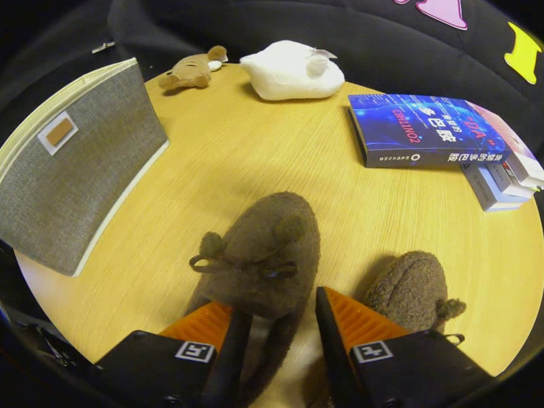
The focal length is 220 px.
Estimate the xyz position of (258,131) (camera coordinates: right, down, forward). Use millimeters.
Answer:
(-23, -131, 332)

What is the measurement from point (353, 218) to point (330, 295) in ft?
0.454

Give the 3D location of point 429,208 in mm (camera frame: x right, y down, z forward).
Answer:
(214, 7, 246)

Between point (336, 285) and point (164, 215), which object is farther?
point (164, 215)

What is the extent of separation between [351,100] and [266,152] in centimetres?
19.4

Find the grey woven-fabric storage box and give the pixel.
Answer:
(75, 167)

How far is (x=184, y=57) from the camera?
630 mm

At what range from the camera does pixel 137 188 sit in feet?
0.886

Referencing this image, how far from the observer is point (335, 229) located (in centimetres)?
23.5

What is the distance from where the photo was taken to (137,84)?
195 mm

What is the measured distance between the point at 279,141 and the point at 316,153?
60 millimetres

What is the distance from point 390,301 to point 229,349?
0.118m

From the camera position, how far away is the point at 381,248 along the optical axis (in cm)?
22.0

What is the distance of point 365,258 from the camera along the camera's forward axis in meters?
0.213

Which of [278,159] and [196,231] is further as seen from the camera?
[278,159]

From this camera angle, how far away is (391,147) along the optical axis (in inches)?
9.83

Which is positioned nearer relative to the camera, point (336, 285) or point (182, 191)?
point (336, 285)

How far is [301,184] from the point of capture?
0.891 ft
